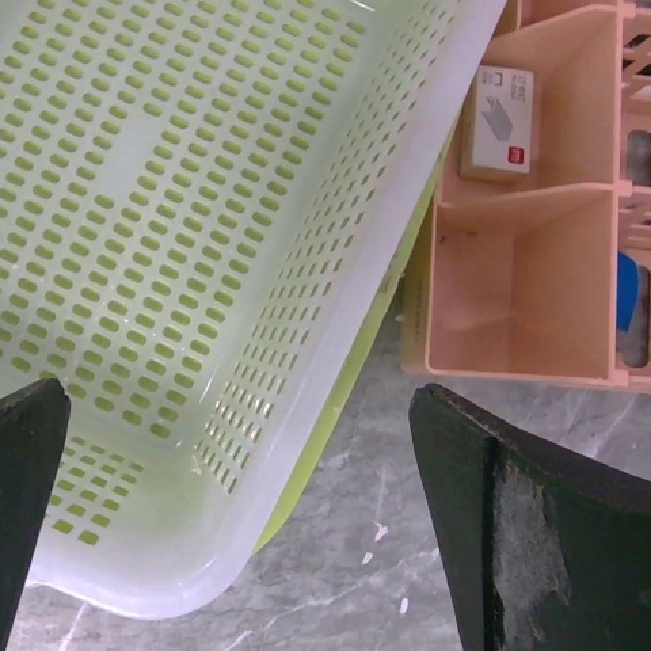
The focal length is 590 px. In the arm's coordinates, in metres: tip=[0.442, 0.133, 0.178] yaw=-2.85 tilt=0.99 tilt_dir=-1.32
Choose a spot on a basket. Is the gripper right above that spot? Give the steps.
Basket: pixel (83, 190)
Spot straight below the gripper: (235, 395)
Gap right in the image ≈ -0.080 m
Gap up in the image ≈ 0.108 m
Image right, in the arm's axes = (cos(yaw), sin(yaw)) = (cos(-2.85), sin(-2.85)) = (-0.958, -0.287)
Image up, in the arm's axes = (-sin(yaw), cos(yaw)) = (0.287, -0.958)
Move = gap right × image right + gap up × image up = -0.080 × (-0.958, -0.287) + 0.108 × (0.287, -0.958) = (0.108, -0.081) m
New position = tip + move = (0.442, 0.133) + (0.108, -0.081) = (0.550, 0.052) m
Distance to move = √(0.108² + (-0.081)²) = 0.135 m
Lined up (within 0.02 m)? 0.135 ≥ 0.02, so no
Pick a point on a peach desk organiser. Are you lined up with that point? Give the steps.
Peach desk organiser: pixel (650, 80)
Spot straight below the gripper: (235, 395)
Gap right in the image ≈ 0.218 m
Gap up in the image ≈ 0.163 m
Image right, in the arm's axes = (cos(yaw), sin(yaw)) = (cos(-2.85), sin(-2.85)) = (-0.958, -0.287)
Image up, in the arm's axes = (-sin(yaw), cos(yaw)) = (0.287, -0.958)
Move = gap right × image right + gap up × image up = 0.218 × (-0.958, -0.287) + 0.163 × (0.287, -0.958) = (-0.162, -0.219) m
New position = tip + move = (0.442, 0.133) + (-0.162, -0.219) = (0.280, -0.086) m
Distance to move = √((-0.162)² + (-0.219)²) = 0.272 m
Lined up (within 0.02 m)? 0.272 ≥ 0.02, so no
